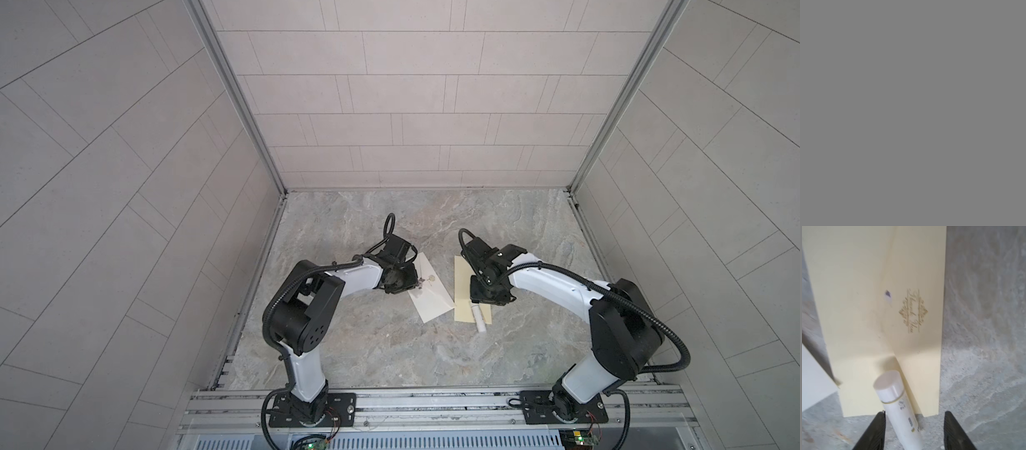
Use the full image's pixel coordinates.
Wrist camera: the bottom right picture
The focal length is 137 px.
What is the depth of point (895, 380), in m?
0.122
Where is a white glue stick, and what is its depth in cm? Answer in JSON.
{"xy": [898, 406], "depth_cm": 12.4}
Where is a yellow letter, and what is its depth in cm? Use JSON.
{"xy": [860, 294], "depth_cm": 11.9}
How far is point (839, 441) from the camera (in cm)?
17.4
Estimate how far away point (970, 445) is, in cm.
6.4
